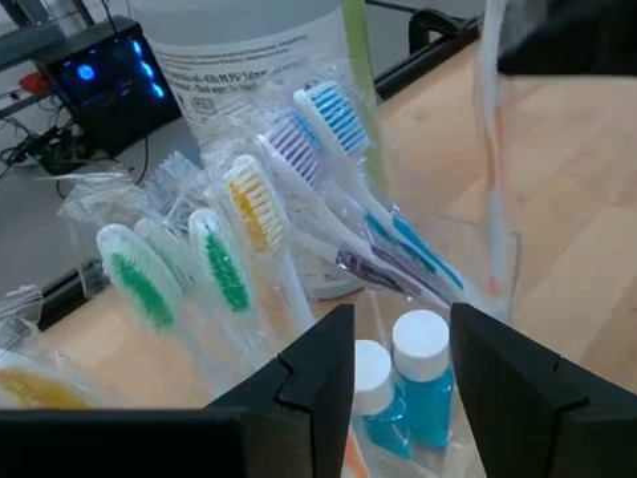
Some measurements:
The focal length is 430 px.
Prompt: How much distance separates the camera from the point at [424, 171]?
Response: Looks like 0.379 metres.

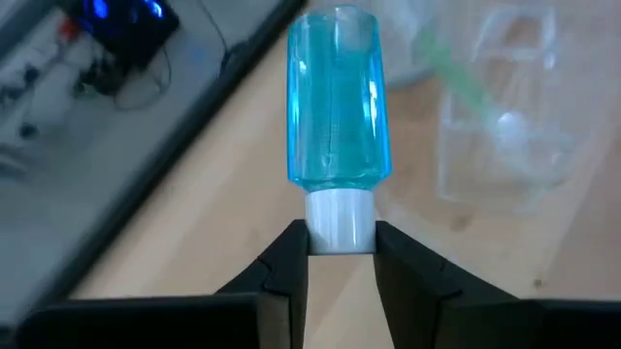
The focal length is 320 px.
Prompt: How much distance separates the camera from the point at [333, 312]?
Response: Looks like 0.207 metres.

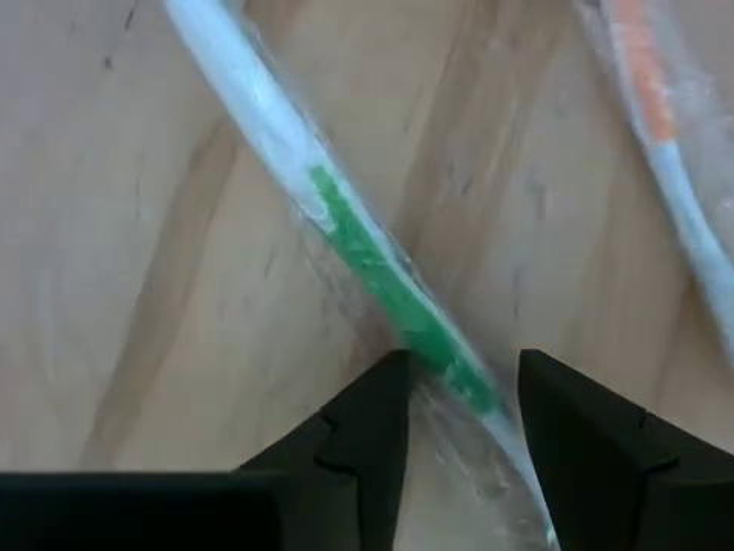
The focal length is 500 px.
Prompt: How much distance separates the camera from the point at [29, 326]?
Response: Looks like 0.110 metres.

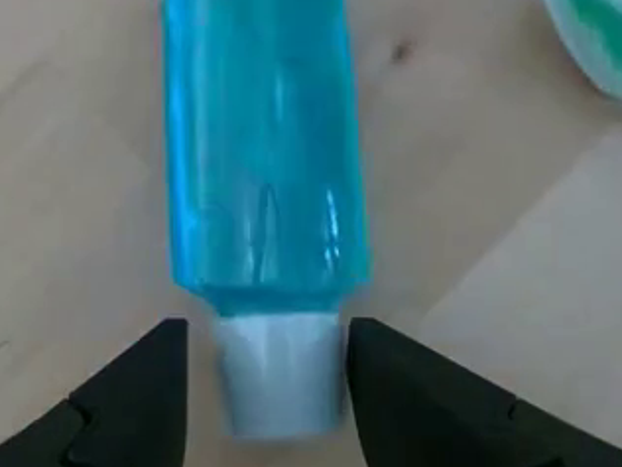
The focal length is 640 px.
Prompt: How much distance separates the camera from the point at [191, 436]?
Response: Looks like 0.115 metres.

